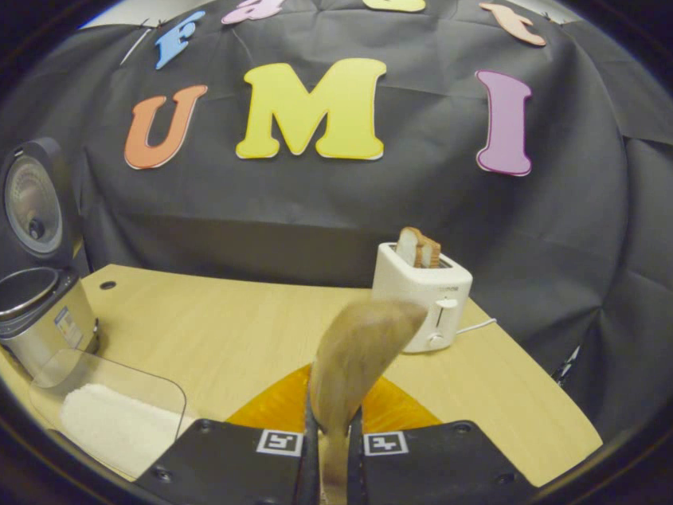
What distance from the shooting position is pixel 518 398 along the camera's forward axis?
0.834 feet

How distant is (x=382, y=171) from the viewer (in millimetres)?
539

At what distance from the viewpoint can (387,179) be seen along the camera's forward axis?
54.1 centimetres

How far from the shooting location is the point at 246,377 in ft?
1.022

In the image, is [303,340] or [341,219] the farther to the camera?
[341,219]

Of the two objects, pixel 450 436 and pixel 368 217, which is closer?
pixel 450 436

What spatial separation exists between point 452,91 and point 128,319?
913 mm

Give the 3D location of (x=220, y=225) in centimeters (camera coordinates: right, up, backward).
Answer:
(-29.6, 8.5, -62.4)

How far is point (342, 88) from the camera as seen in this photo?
0.502 metres

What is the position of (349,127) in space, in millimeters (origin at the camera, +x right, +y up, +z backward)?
(30, 319, -525)

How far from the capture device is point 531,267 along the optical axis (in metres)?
0.535

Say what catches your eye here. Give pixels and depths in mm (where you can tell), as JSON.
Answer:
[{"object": "wooden spoon", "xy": [355, 358]}, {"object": "rice cooker", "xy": [37, 315]}, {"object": "wooden table", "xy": [224, 334], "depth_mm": 412}, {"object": "white toaster", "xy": [426, 294], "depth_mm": 357}]

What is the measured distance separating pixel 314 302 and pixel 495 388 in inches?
16.28

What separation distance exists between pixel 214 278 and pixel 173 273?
0.524 ft

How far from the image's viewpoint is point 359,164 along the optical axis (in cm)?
54.4

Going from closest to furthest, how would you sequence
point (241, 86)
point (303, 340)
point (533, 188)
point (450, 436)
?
1. point (450, 436)
2. point (303, 340)
3. point (533, 188)
4. point (241, 86)

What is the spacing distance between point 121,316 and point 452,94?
925mm

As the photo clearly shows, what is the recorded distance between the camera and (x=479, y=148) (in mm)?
478
